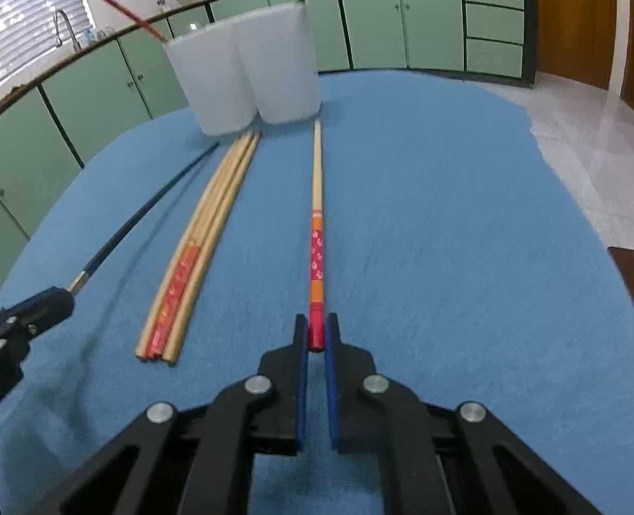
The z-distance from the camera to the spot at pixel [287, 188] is 228 millimetres.
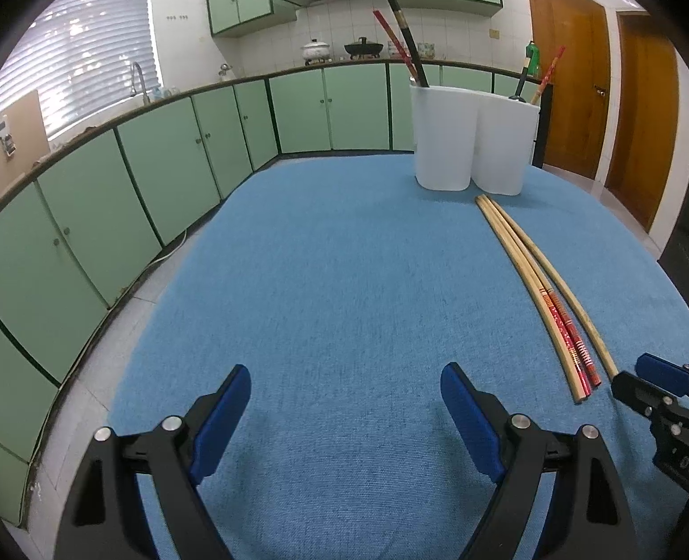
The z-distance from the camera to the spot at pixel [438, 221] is 243 millimetres.
